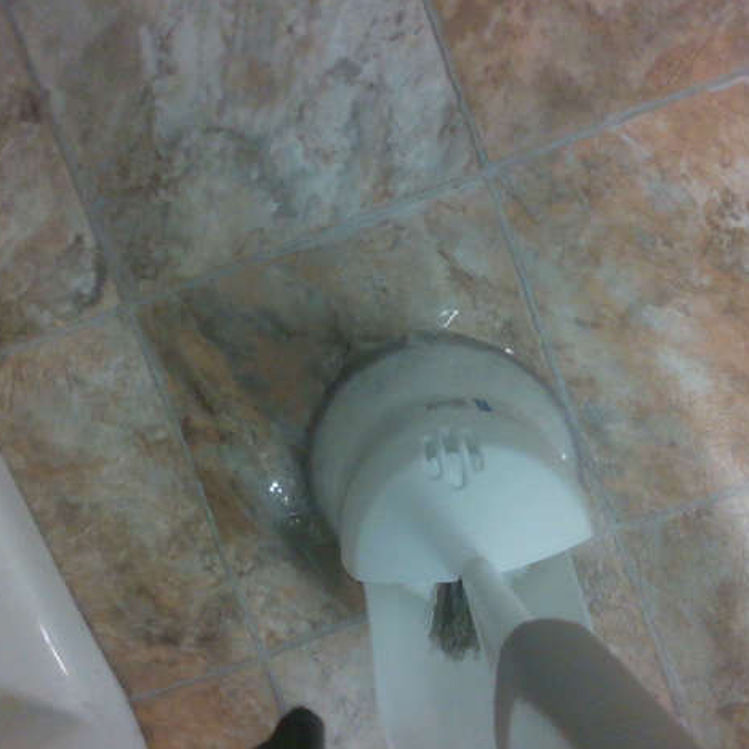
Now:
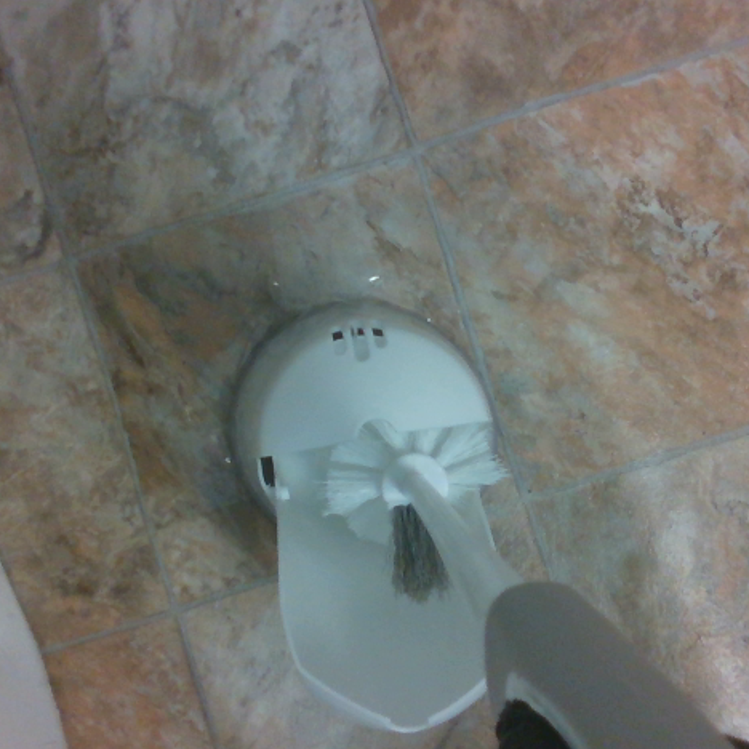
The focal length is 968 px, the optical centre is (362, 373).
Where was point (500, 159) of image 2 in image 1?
[580, 178]
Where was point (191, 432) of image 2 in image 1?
[267, 479]
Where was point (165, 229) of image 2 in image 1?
[226, 269]
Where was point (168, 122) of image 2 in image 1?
[222, 154]
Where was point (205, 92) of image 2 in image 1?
[260, 119]
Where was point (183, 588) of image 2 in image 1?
[269, 633]
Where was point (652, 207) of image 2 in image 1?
[743, 221]
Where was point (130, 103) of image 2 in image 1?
[180, 135]
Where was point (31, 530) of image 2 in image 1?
[110, 583]
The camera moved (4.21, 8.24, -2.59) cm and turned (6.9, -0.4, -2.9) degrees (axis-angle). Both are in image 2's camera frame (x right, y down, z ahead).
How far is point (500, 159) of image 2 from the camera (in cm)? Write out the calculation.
Match in image 1: (580, 178)
Lens distortion: small
Without the rotation = (580, 178) rotated by (-6.9, 0.4, 2.9) degrees = (590, 308)
Shift in y = 308 - 159 = 149 px
Pixels from centre = 308 - 373 = -65 px
Depth = (focal length · move down - pixels from centre · move ahead) / shift = (968 · 8.24 - (-65) · (-2.59)) / 149 = (7976.32 - 168.35) / 149 = 7807.97 / 149 = 52.4 cm
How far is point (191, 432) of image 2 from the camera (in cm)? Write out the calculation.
Match in image 1: (267, 479)
Lens distortion: small
Without the rotation = (267, 479) rotated by (-6.9, 0.4, 2.9) degrees = (264, 594)
Shift in y = 594 - 432 = 162 px
Pixels from centre = 594 - 373 = 221 px
Depth = (focal length · move down - pixels from centre · move ahead) / shift = (968 · 8.24 - 221 · (-2.59)) / 162 = (7976.32 - (-572.39)) / 162 = 8548.71 / 162 = 52.8 cm
